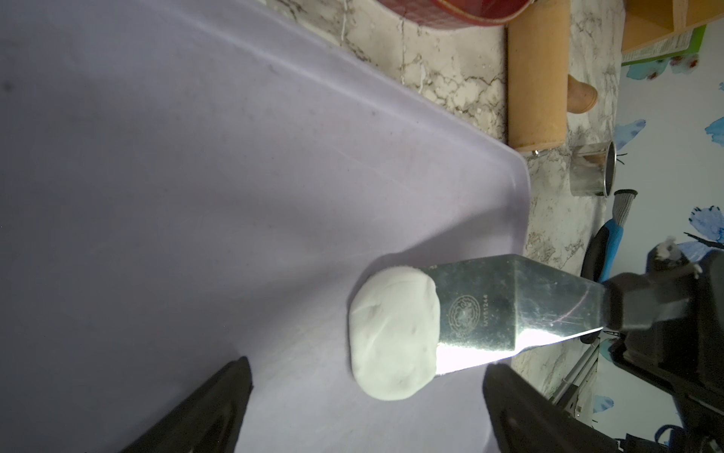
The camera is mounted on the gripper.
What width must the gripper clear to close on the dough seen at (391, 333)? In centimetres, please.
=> Roughly 4.7 centimetres
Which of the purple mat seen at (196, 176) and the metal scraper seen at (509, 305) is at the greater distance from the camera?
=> The metal scraper
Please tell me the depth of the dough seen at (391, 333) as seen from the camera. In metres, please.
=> Roughly 0.126 metres
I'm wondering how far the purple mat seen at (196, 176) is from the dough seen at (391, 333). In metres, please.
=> Roughly 0.103 metres
